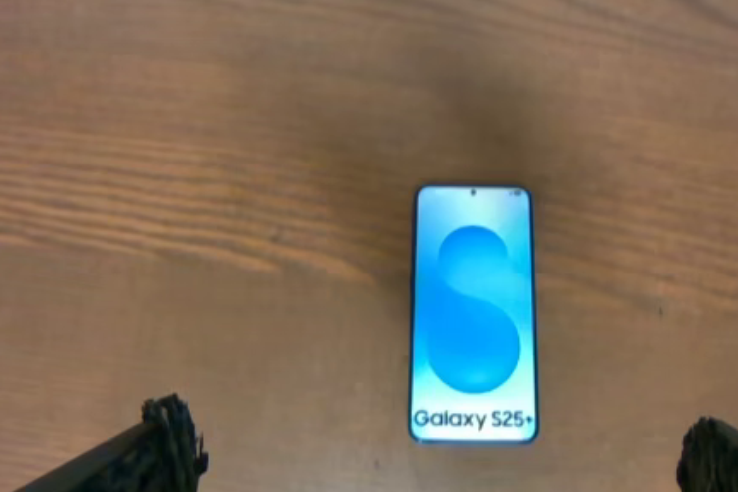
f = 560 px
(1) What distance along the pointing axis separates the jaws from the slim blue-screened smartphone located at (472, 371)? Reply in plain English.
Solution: 0.192 metres or so.
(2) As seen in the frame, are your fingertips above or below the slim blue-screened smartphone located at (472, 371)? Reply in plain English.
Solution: The fingertips appear below the slim blue-screened smartphone located at (472, 371) in the frame.
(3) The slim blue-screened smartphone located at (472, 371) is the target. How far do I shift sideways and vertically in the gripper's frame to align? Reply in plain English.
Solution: It's 0.019 metres right and 0.134 metres down.
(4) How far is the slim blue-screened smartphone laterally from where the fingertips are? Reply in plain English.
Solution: 0.019 metres right.
